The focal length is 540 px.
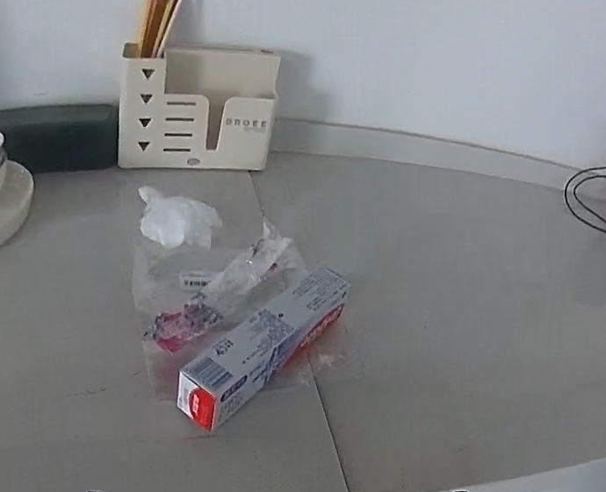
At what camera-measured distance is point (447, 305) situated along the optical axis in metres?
0.618

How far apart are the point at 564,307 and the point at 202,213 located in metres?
0.490

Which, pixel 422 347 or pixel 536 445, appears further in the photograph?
pixel 422 347

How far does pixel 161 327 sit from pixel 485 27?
0.678 metres

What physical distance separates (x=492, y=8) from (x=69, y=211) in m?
0.684

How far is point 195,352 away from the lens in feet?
1.554

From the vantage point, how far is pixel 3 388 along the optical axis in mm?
402

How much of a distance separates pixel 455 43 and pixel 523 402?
55.9 centimetres

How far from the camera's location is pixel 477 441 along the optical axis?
46.2cm

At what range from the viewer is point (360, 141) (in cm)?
86.2

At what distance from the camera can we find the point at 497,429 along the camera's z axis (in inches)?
18.90

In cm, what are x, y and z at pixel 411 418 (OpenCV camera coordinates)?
(10.1, 15.5, 46.9)

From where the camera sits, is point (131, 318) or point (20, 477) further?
point (131, 318)

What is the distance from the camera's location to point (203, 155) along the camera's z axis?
2.387ft

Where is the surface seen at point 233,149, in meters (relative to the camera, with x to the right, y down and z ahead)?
(-0.094, -0.135, 0.734)

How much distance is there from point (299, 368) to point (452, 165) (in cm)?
57.5

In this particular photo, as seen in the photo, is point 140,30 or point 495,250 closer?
point 140,30

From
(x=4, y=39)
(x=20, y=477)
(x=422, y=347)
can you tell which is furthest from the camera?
(x=4, y=39)

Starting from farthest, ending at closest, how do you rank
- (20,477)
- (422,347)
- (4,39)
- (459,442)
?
(4,39), (422,347), (459,442), (20,477)

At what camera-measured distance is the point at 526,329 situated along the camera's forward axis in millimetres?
619

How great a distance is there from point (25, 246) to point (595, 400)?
2.226 ft

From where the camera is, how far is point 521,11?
773 millimetres

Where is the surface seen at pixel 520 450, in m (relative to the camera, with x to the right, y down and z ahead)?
(0.214, 0.188, 0.464)
